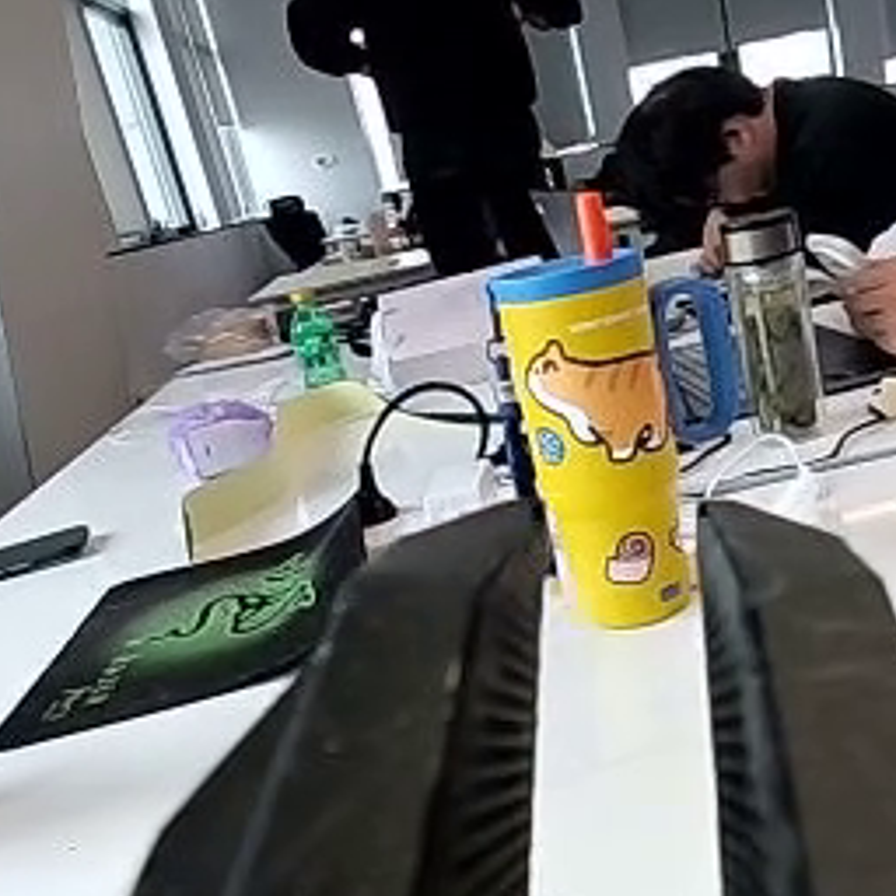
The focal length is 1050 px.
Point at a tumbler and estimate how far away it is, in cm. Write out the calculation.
Position in the image: (603, 425)
Endpoints: (602, 265), (679, 606)
Size in pixels = sqrt((679 - 602)**2 + (606 - 265)**2) = 350 px
Physical size ~ 19.8 cm
Depth = focal length * physical size / size in pixels = 1050 * 19.8 / 350 = 59.4 cm
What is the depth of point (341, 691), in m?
0.067
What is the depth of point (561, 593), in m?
0.658
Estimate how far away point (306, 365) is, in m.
1.422
